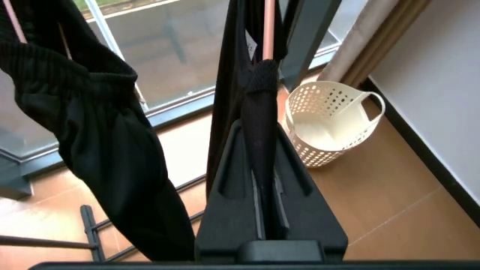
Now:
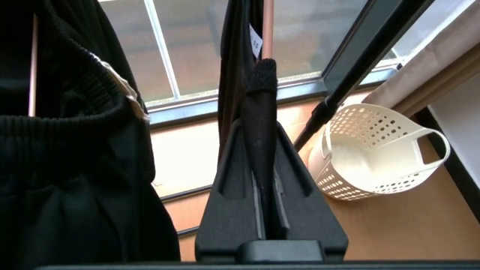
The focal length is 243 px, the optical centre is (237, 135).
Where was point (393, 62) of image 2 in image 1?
[335, 45]
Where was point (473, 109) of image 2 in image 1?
[401, 72]
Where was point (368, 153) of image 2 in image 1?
[328, 124]
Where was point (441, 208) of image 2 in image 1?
[394, 158]
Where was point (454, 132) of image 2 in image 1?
[392, 93]
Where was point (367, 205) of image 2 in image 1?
[333, 165]
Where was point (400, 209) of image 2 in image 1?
[362, 165]
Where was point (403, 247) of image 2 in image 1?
[369, 195]
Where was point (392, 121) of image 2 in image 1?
[340, 92]
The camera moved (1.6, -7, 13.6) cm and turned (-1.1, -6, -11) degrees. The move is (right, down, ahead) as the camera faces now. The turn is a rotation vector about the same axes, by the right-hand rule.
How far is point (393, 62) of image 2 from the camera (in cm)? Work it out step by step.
In image 1: (335, 45)
Lens distortion: small
Corrected for the turn = (335, 45) rotated by (1.1, 6, 11) degrees = (384, 59)
Disparity in x = 384 - 393 = -9 px, too small to triangulate
Estimated depth ≈ 149.5 cm
